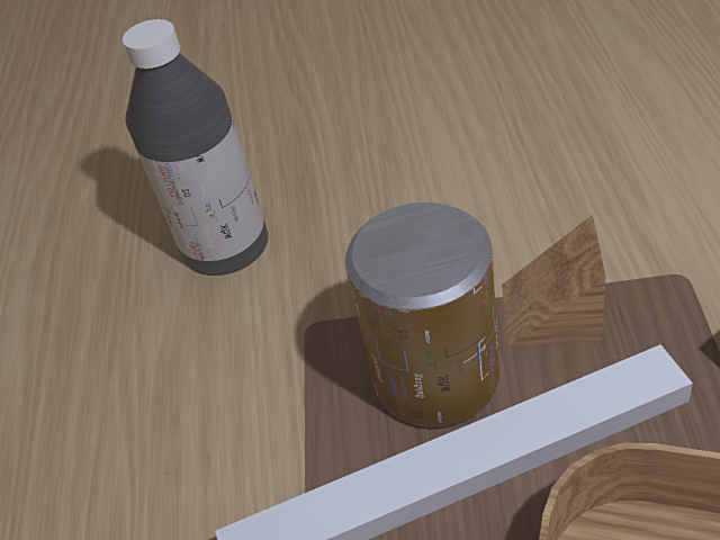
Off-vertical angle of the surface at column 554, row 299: 45 deg
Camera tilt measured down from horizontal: 46 deg
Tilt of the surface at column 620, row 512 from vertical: 90 deg
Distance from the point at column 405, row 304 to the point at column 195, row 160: 18.6 centimeters
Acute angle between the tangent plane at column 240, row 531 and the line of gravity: 90 deg
